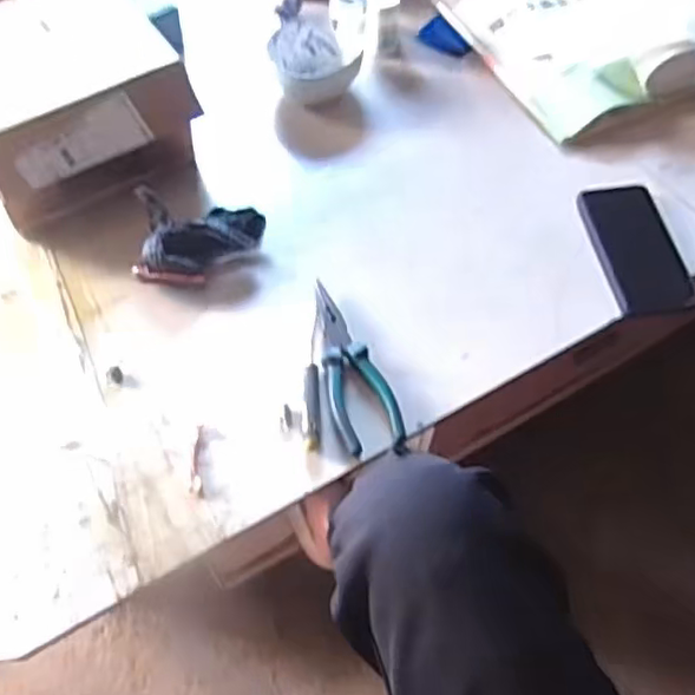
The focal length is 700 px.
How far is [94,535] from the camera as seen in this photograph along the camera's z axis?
22.07 inches

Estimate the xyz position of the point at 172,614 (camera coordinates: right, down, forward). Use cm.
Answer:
(-25.4, 38.7, 94.4)

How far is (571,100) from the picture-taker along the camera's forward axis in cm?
83.6

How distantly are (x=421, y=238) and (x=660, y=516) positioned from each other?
0.607m

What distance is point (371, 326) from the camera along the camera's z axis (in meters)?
0.684

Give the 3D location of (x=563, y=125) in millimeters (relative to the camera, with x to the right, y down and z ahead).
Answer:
(227, -231, 824)

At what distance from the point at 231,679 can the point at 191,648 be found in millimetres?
71

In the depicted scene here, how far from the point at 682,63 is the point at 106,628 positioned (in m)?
0.993

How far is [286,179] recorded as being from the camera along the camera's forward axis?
80.6cm

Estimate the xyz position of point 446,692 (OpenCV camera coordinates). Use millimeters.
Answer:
(61, 222, 428)

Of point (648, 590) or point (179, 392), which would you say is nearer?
point (179, 392)

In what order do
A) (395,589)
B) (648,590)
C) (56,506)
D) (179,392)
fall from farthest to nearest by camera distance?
1. (648,590)
2. (179,392)
3. (56,506)
4. (395,589)

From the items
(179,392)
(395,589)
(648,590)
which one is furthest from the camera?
(648,590)

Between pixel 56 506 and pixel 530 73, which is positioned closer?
pixel 56 506

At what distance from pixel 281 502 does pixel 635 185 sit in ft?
1.662

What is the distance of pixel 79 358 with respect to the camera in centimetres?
65.4

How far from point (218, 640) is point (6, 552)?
0.465 meters

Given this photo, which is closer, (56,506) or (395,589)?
(395,589)

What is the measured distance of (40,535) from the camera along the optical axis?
55.6 centimetres

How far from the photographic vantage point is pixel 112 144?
2.247 feet

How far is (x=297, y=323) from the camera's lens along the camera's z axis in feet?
2.222

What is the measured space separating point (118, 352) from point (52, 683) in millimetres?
547

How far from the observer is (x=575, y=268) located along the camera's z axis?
727 mm
